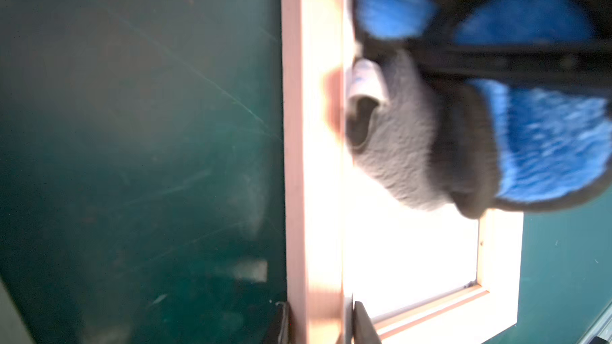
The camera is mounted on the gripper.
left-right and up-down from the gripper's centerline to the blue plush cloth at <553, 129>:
Right by 5.6 cm / up by 7.1 cm.
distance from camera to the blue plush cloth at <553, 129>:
5.4 cm.
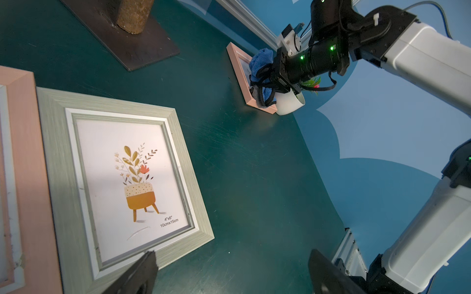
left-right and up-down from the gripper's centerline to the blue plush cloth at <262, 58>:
Right by 7.7 cm / up by 9.8 cm.
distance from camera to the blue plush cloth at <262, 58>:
43.2 cm.
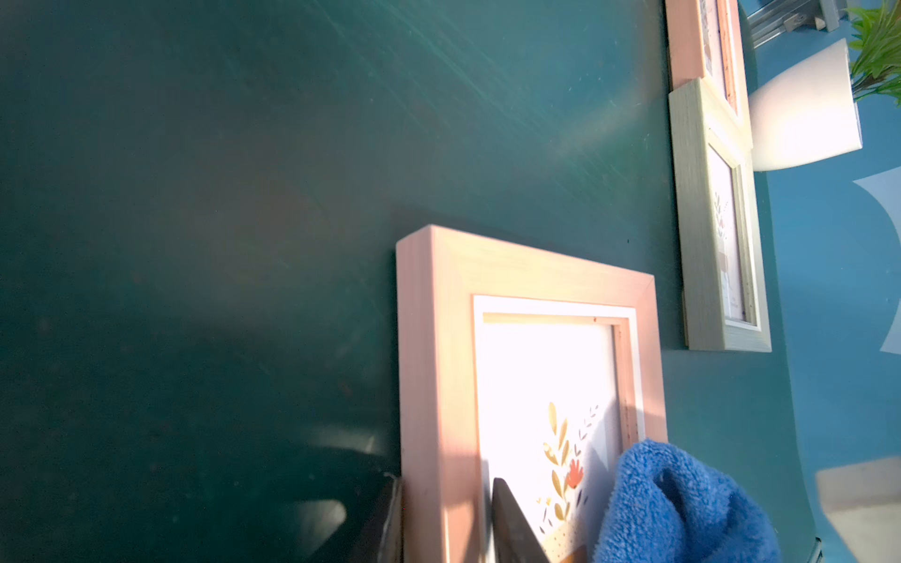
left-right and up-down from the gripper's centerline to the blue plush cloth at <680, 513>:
Right by 8.6 cm / down by 3.2 cm.
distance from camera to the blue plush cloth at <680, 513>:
11.6 cm.
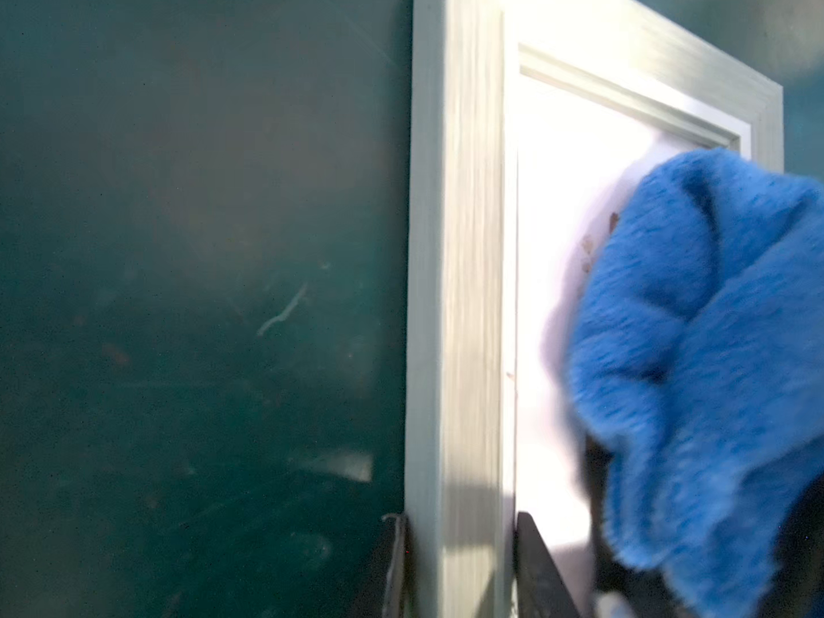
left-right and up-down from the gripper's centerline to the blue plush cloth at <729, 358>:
Right by 5.9 cm / up by 3.7 cm.
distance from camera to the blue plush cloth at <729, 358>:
8.3 cm.
